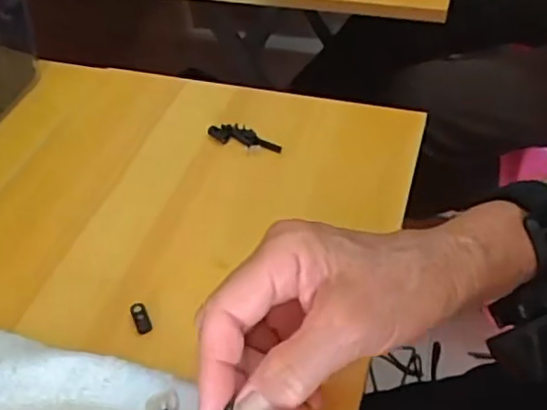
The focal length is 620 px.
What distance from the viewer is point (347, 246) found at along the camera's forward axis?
10.54 inches

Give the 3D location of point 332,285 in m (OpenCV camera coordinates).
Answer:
(0.025, 0.034, 0.262)

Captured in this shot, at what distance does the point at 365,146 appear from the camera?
0.483 meters

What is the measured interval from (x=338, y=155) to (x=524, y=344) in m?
0.217

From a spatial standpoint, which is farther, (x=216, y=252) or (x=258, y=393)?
(x=216, y=252)

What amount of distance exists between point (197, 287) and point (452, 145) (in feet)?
1.397

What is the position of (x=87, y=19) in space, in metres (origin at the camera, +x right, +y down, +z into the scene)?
(-0.389, -0.388, 1.314)

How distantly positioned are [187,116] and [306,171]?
0.116 m

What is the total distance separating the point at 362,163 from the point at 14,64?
1.022 feet

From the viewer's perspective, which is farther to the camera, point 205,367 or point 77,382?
point 77,382

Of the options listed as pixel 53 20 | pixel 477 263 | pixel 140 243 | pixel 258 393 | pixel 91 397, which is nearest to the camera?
pixel 258 393

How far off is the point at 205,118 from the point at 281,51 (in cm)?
101.4

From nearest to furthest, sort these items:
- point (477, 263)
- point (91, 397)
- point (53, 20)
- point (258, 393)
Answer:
point (258, 393) → point (477, 263) → point (91, 397) → point (53, 20)

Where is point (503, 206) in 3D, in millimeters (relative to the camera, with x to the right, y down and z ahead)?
(113, 1, 305)

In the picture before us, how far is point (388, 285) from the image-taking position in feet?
0.848

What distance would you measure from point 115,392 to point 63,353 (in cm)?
3.7

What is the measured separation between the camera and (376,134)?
0.494m

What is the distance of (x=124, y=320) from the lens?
0.384 meters

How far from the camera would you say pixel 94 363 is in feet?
1.137

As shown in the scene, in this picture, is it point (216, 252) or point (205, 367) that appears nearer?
point (205, 367)

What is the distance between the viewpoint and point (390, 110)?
0.512m

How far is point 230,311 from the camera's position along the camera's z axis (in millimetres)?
265

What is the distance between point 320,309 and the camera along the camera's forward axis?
25.6 cm
